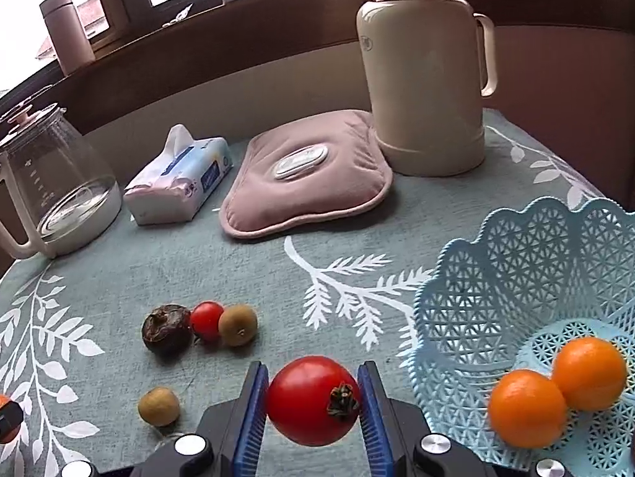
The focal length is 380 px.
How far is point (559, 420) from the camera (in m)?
0.139
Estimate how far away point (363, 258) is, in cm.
29.6
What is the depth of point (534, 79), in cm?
54.7
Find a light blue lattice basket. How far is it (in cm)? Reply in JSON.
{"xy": [546, 276], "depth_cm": 21.5}
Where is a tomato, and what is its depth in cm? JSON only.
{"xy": [315, 399], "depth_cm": 10.6}
